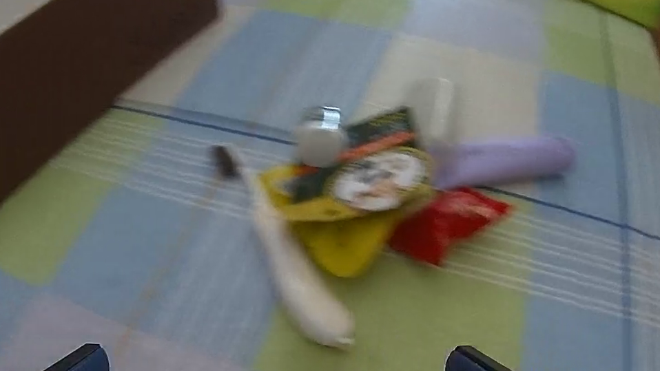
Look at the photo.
The width across the red packet at column 457, row 214 works out to 30 millimeters.
